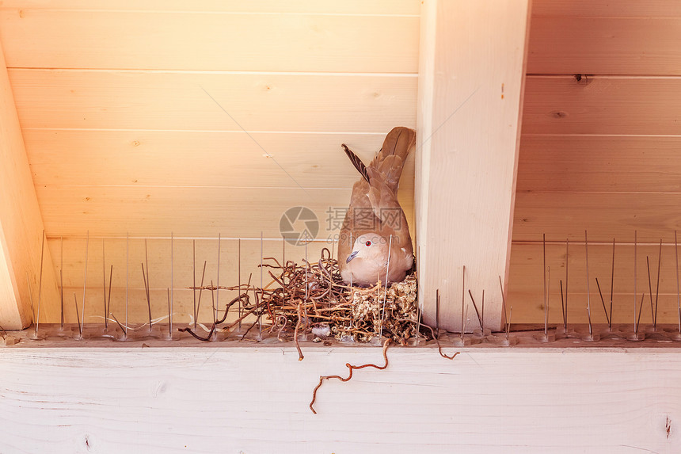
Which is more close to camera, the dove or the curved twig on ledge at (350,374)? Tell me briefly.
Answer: Pretty sure it's the curved twig on ledge.
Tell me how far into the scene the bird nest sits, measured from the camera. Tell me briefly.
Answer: Somewhere near 71.6 cm.
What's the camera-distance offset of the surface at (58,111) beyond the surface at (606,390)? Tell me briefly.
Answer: by 14.6 cm
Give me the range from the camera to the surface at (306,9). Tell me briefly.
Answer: It's roughly 74.2 cm from the lens.
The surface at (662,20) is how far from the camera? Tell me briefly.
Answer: Looks like 72.8 cm.
